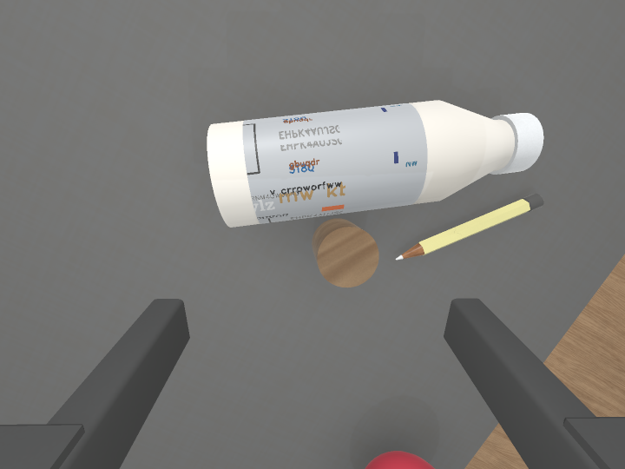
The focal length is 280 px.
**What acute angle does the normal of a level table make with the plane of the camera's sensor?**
Around 79°.

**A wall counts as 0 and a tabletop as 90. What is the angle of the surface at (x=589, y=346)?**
Around 90°.

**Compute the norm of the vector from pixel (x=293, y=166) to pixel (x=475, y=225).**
Around 124 mm.

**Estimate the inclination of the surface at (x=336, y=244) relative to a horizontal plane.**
Around 0°.

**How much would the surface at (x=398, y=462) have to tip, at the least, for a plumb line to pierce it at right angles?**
Around 75°.

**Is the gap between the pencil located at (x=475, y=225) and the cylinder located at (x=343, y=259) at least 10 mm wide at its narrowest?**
Yes.

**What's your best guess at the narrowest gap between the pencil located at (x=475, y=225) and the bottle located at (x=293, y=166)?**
Around 28 mm.

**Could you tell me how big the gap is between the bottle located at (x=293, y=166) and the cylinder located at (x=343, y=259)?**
Around 6 mm.

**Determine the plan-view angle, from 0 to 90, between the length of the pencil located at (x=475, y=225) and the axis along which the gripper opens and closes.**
Around 23°.

